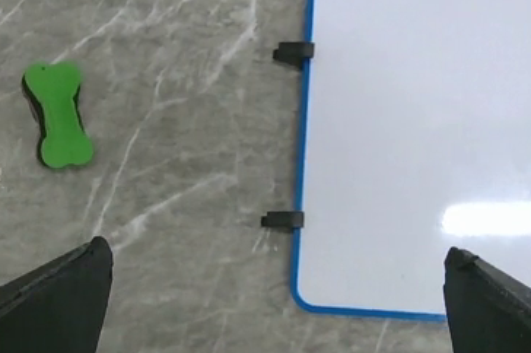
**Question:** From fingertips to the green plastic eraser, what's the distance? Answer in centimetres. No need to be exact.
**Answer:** 31 centimetres

